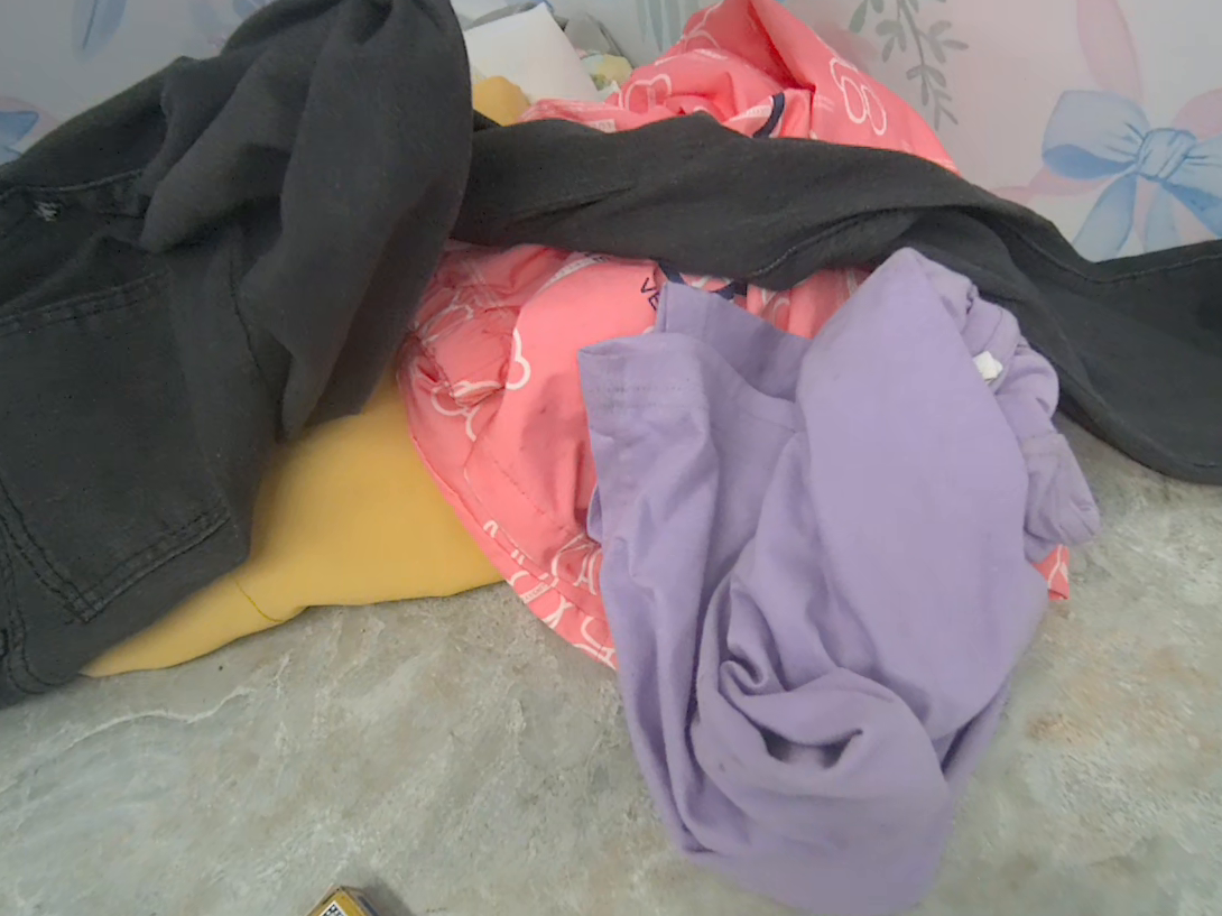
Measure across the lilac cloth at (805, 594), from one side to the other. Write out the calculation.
Actual size ≈ 17.1 cm
Edge pixels: (610, 623), (1032, 561)
Size in pixels = √((1032 - 610)² + (623 - 561)²) = 427 px
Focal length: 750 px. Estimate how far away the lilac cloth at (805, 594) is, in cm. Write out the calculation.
Distance from the camera = focal length · actual size / size in pixels = 750 · 17.1 / 427 = 30.0 cm
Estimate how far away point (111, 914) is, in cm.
28.5
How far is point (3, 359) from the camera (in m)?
0.30
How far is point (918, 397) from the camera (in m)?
0.30
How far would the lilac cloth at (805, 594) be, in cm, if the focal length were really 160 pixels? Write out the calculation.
Distance from the camera = focal length · actual size / size in pixels = 160 · 17.1 / 427 = 6.4 cm
